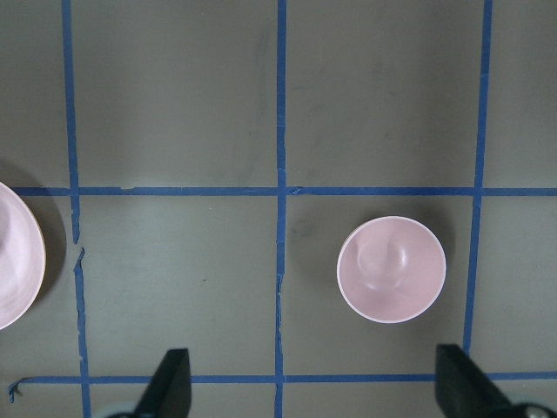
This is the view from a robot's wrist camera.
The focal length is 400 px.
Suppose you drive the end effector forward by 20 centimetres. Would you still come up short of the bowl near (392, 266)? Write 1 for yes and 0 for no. 1
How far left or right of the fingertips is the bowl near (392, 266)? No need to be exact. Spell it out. twelve centimetres right
